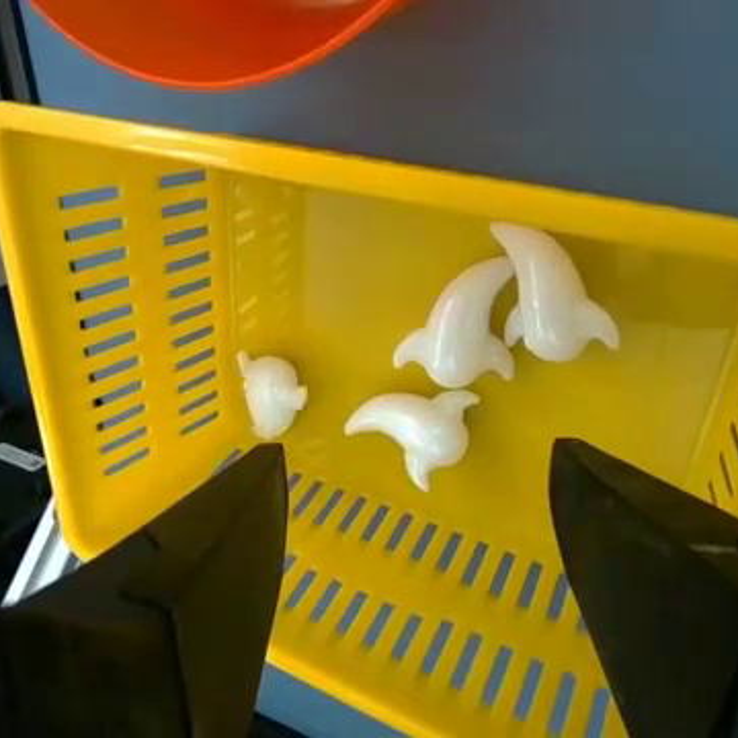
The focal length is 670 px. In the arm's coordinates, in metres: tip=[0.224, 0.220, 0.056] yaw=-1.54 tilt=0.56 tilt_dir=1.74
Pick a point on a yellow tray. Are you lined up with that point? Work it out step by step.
Yellow tray: pixel (115, 308)
Spot straight below the gripper: (528, 366)
Gap right in the image ≈ -0.087 m
Gap up in the image ≈ 0.009 m
Image right, in the arm's axes = (cos(yaw), sin(yaw)) = (cos(-1.54), sin(-1.54)) = (0.031, -1.000)
Image up, in the arm's axes = (-sin(yaw), cos(yaw)) = (1.000, 0.031)
Move = gap right × image right + gap up × image up = -0.087 × (0.031, -1.000) + 0.009 × (1.000, 0.031) = (0.006, 0.087) m
Target = tip + move = (0.224, 0.220) + (0.006, 0.087) = (0.230, 0.307) m
Distance to move = √(0.006² + 0.087²) = 0.087 m
Lined up (within 0.02 m)? 0.087 ≥ 0.02, so no
